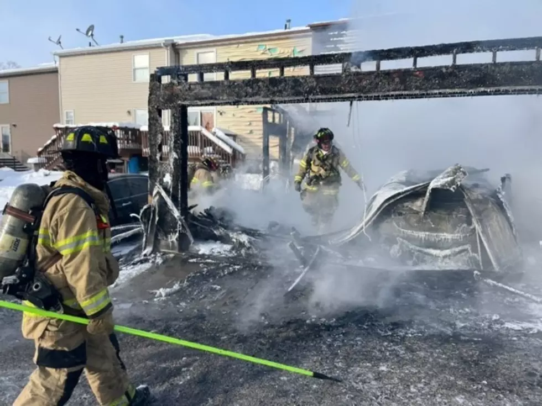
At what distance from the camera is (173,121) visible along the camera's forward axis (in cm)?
543

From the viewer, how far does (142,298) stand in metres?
4.51

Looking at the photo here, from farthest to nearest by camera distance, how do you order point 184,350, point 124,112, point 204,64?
point 124,112, point 204,64, point 184,350

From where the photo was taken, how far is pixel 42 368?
2275 millimetres

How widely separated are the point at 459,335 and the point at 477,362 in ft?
1.48

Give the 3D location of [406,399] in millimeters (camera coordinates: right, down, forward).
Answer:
(874, 1264, 2572)

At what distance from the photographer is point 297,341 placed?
133 inches

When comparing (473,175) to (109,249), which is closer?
(109,249)

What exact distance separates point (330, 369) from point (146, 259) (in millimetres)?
3447

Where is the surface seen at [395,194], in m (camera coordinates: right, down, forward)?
(1.57, -0.11, 5.04)

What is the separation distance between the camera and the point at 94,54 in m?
21.8

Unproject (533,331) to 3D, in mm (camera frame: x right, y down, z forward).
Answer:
(2244, 1097, 3416)

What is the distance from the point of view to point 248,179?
13.8 m

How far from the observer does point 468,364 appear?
294 centimetres

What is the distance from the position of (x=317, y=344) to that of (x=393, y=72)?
2.97 metres

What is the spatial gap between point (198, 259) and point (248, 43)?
15.5 metres

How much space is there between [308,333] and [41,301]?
7.04 ft

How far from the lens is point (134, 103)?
69.6 feet

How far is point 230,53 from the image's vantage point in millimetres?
18984

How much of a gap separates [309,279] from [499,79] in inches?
113

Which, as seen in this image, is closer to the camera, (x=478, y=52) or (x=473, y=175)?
(x=478, y=52)

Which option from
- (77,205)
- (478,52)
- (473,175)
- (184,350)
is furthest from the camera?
(473,175)
